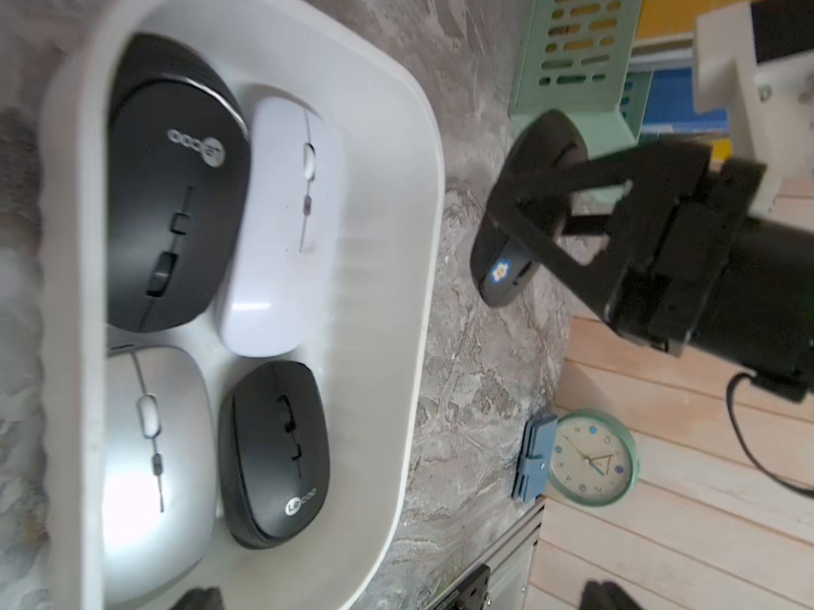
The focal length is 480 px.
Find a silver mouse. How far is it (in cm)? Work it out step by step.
Pixel: (161, 426)
Edge pixels: (159, 346), (159, 587)
Apparent size = 587 − 346 = 241 px
Real size ≈ 10.1 cm
Distance from the camera = focal length × real size ÷ apparent size = 480 × 10.1 ÷ 241 = 20.1 cm
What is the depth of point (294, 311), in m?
0.233
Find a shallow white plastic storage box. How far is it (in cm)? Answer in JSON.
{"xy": [274, 47], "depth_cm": 17.6}
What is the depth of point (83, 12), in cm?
16.0
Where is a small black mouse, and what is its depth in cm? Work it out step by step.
Pixel: (274, 430)
Edge pixels: (268, 363), (279, 543)
Apparent size = √((279 − 268)² + (543 − 363)²) = 180 px
Real size ≈ 8.8 cm
Distance from the camera = focal length × real size ÷ apparent size = 480 × 8.8 ÷ 180 = 23.5 cm
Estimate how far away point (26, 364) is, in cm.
16.8
